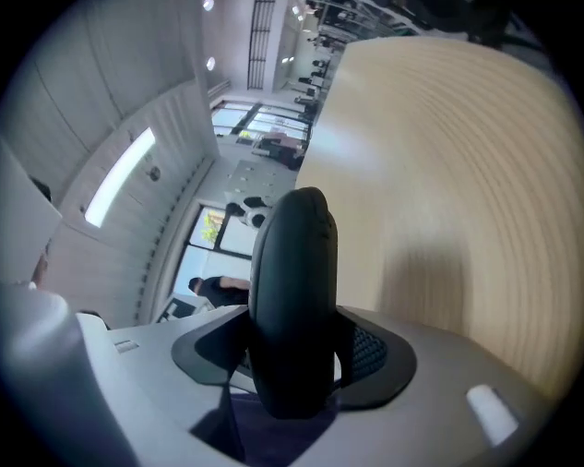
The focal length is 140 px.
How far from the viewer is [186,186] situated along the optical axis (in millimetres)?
2331

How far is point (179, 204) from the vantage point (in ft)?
7.132

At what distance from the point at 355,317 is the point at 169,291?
294.4 cm

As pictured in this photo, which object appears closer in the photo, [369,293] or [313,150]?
[369,293]

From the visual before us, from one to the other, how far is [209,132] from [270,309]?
3403 millimetres

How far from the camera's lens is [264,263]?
86 mm

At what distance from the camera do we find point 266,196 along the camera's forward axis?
2.300 meters

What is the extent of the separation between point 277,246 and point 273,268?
0.013m

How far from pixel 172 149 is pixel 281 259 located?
287.6 cm

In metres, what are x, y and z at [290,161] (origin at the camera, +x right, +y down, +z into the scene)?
(-0.040, -1.594, 2.908)

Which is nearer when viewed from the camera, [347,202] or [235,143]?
[347,202]

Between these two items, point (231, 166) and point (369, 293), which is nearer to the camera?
point (369, 293)

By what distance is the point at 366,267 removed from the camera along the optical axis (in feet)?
0.470

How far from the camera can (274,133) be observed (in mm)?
3057

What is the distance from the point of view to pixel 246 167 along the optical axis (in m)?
2.453

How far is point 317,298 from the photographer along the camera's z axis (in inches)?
3.13

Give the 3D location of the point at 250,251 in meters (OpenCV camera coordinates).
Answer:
(-0.778, 0.337, 2.531)
